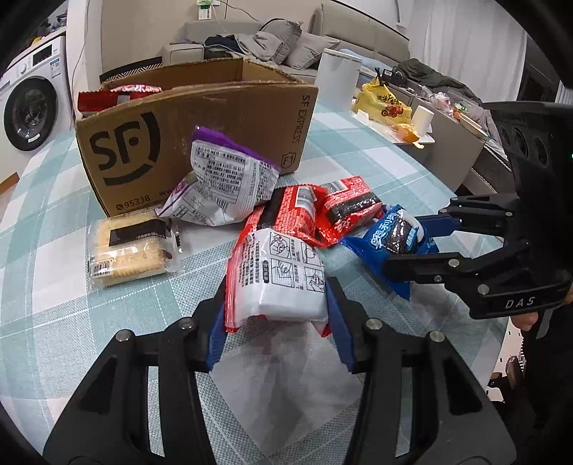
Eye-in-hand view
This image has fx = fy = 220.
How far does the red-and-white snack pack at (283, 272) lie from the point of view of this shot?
0.103m
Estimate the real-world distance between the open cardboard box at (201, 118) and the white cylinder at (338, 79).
0.873m
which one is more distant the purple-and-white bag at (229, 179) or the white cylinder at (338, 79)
The white cylinder
